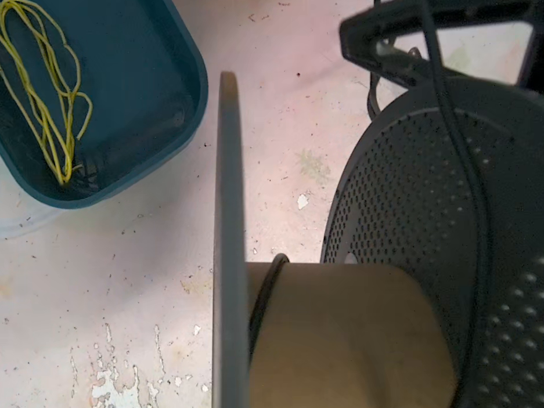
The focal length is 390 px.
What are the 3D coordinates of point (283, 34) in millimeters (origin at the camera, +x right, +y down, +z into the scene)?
(6, -140, 372)

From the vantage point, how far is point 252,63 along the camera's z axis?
0.367m

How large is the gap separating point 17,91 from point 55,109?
0.037 meters

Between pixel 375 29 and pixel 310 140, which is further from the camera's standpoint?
pixel 310 140

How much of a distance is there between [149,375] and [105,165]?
0.184 meters

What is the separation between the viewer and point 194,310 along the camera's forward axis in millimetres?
346

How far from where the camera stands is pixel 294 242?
0.361 metres

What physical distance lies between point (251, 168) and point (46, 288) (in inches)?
8.49

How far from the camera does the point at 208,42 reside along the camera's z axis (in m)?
0.364

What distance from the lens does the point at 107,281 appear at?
339 millimetres

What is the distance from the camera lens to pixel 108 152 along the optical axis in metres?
0.343

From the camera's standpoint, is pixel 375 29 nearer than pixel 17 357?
Yes

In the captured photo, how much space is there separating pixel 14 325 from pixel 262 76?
0.313 meters

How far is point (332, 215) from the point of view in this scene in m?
0.204

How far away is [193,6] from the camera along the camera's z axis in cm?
36.5

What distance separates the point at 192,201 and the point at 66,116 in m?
0.131

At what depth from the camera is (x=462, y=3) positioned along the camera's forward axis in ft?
0.413

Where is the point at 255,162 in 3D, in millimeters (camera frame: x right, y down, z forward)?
(-17, -33, 361)

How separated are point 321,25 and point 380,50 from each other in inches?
9.43

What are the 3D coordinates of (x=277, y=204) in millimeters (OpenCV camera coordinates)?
(3, 2, 361)
